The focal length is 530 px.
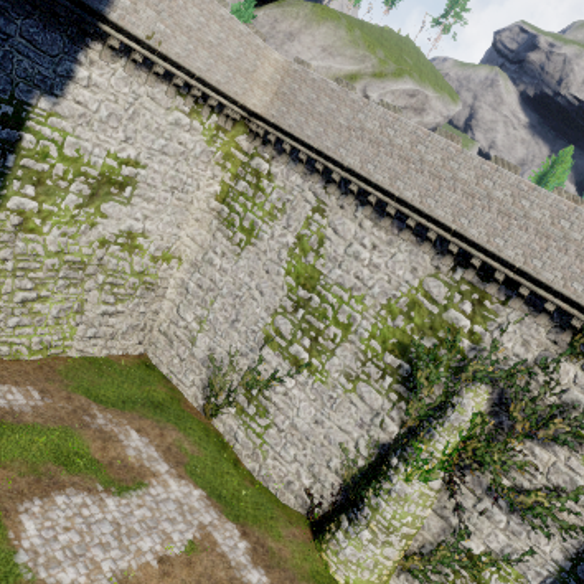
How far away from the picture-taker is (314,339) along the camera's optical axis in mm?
22652

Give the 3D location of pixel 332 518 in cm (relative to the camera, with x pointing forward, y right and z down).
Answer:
(2074, 169, 938)

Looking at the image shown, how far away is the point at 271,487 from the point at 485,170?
51.8 feet

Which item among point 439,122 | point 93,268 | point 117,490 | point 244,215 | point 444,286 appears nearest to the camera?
point 117,490

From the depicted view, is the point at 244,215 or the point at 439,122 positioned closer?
the point at 244,215

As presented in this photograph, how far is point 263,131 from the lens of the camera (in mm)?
24912

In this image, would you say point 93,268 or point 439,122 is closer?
point 93,268

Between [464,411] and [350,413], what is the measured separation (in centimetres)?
489

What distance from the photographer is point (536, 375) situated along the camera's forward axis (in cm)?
1732

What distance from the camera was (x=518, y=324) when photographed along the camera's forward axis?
18.1 m

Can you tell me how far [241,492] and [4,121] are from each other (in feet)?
52.1

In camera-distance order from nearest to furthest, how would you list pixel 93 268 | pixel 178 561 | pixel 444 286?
pixel 178 561 < pixel 444 286 < pixel 93 268

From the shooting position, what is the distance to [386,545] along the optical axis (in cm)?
1896

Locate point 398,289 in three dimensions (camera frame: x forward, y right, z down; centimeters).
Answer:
(2075, 424, -1)

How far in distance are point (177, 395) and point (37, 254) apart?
900 cm

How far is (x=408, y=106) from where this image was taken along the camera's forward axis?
64391mm

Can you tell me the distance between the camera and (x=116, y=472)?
19031 millimetres

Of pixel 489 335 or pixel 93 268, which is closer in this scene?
pixel 489 335

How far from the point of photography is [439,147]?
1995cm

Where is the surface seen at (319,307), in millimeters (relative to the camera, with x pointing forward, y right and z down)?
(22672, 1219, 774)

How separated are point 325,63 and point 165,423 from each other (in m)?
50.3

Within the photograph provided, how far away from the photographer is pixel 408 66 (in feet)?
216

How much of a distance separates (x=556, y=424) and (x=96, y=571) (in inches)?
595
